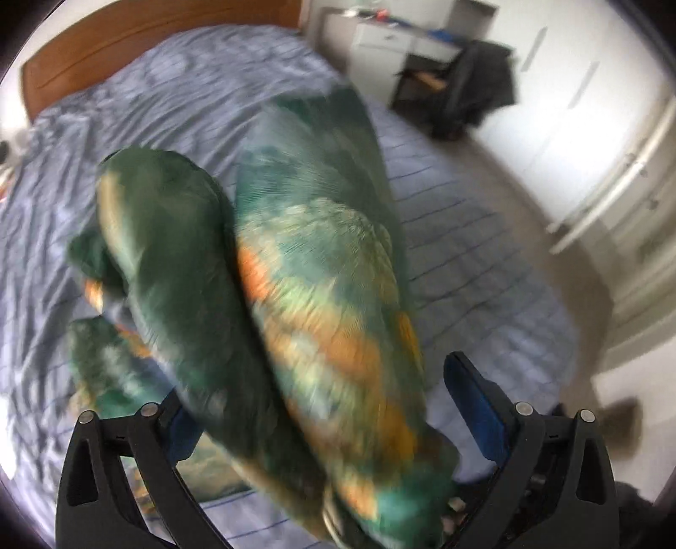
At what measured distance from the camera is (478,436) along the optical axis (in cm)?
6.9

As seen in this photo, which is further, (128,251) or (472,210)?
(472,210)

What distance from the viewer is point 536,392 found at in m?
0.267

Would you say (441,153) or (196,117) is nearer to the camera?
(196,117)

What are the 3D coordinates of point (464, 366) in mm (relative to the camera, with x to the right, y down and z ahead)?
(50, 34, 90)

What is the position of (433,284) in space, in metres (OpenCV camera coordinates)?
(0.125, 0.006, 0.319)

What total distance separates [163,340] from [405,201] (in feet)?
1.271

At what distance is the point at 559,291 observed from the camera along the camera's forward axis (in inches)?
46.16

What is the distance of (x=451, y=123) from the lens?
4.738 feet

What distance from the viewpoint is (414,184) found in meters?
0.419

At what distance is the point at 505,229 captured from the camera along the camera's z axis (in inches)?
16.72

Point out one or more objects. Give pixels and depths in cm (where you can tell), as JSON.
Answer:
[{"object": "dark chair", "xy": [472, 88], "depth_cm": 118.6}, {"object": "wooden headboard", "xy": [126, 38]}, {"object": "cloth", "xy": [312, 270]}, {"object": "pale blue striped bedcover", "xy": [148, 110], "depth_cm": 51.8}]

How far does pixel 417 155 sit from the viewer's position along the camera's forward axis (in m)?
0.473

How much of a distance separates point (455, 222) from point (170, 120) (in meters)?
0.712

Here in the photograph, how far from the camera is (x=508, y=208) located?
1364 millimetres

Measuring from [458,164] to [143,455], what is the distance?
5.968 feet

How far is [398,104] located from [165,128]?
188.7cm
